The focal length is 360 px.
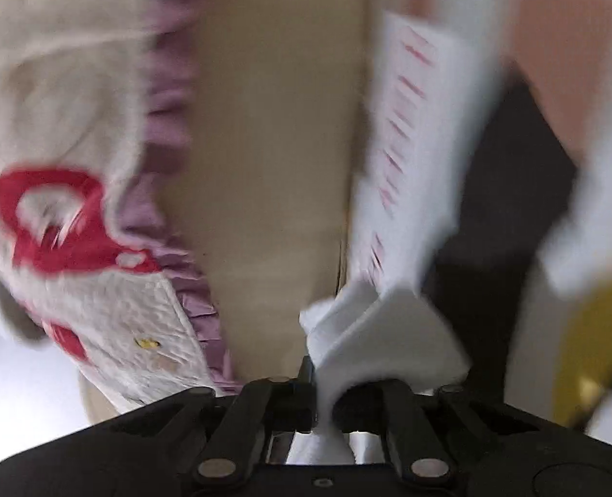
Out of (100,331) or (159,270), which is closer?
(159,270)

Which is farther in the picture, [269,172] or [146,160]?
[269,172]

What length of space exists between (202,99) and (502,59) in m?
0.287

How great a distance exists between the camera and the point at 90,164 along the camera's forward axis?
32.6 cm

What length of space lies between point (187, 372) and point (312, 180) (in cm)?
43.2

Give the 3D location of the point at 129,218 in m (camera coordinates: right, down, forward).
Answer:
(-0.172, -0.032, 0.322)

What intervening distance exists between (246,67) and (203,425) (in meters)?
0.310

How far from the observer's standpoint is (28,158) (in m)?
0.306

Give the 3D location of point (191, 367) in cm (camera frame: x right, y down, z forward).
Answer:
(-20.7, 20.7, 59.4)

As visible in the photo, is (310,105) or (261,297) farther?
(261,297)

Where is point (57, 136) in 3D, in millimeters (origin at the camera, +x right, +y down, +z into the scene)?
(-260, -123, 298)

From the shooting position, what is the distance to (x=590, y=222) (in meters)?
0.068

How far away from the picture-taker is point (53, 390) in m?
1.449

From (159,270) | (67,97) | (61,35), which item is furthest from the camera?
(159,270)

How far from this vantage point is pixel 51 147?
0.305m

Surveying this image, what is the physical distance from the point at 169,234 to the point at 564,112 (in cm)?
40.1

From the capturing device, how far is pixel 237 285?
19.67 inches

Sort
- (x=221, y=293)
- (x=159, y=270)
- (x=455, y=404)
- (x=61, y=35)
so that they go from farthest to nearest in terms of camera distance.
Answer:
(x=221, y=293) > (x=159, y=270) > (x=61, y=35) > (x=455, y=404)

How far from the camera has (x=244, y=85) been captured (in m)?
0.314

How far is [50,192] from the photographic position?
1.118 ft

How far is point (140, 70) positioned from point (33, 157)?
16.6cm

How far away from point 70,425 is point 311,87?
6.300 feet

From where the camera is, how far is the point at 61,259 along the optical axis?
0.398 metres
